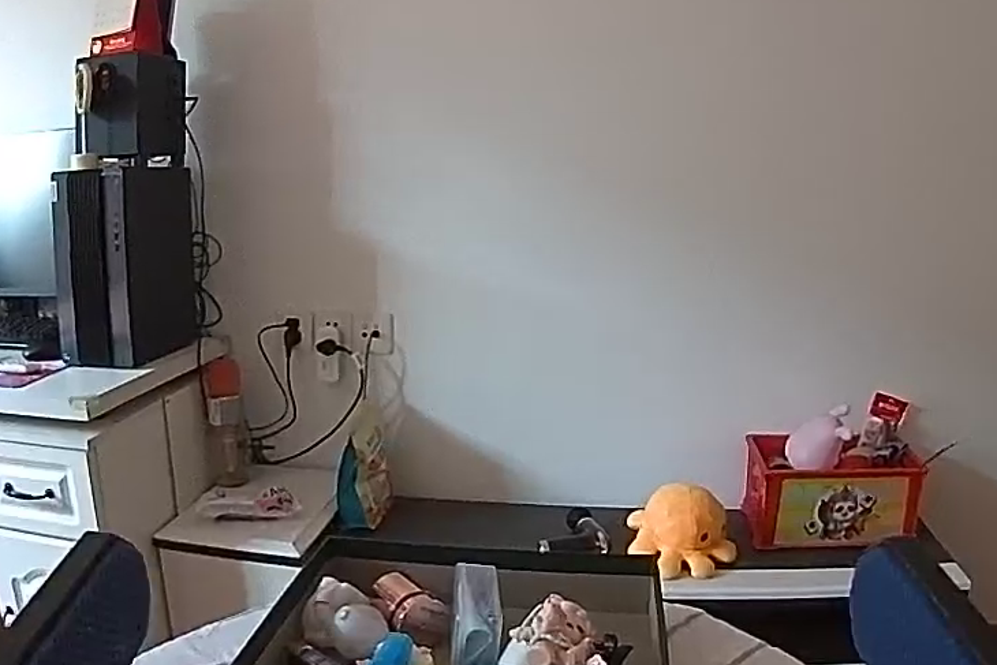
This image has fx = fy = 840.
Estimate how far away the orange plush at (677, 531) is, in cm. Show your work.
Physical size: about 15.5 cm
Endpoints: (637, 533), (726, 529)
Apparent size = sqrt((726 - 637)^2 + (533 - 529)^2) = 89 px
Distance from the camera = focal length * physical size / apparent size = 840 * 15.5 / 89 = 146.3 cm
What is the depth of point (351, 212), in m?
1.676
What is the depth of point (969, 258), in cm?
153.4
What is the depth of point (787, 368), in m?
1.606
